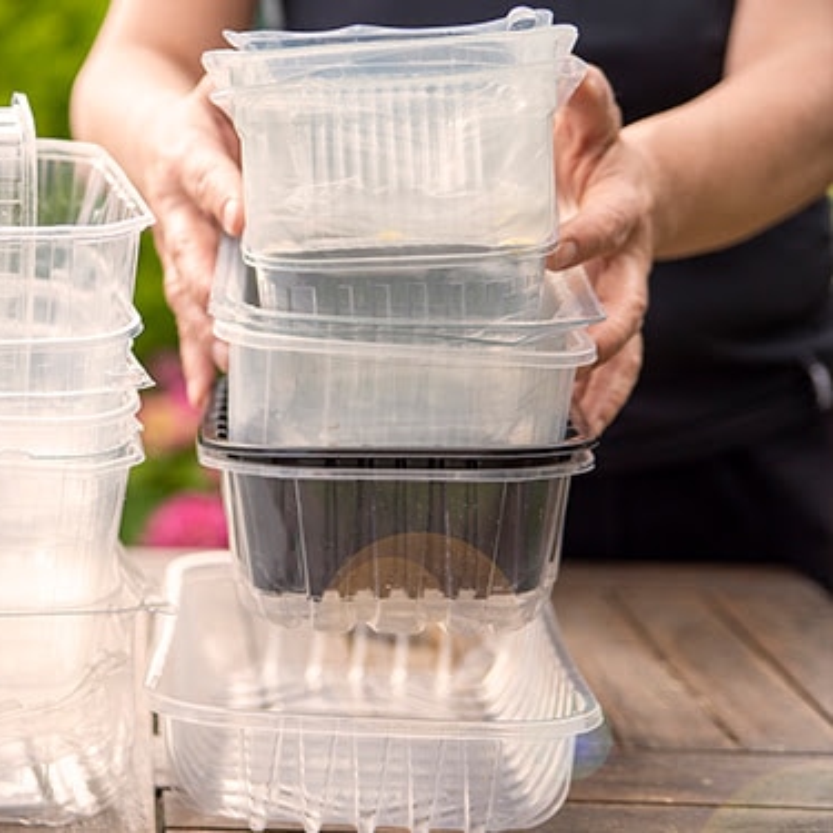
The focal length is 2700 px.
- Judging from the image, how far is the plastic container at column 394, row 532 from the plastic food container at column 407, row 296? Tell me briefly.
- Just about 8.8 centimeters.
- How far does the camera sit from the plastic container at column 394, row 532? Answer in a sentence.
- That's 98.9 centimeters.
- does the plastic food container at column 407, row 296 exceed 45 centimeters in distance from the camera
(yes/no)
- yes
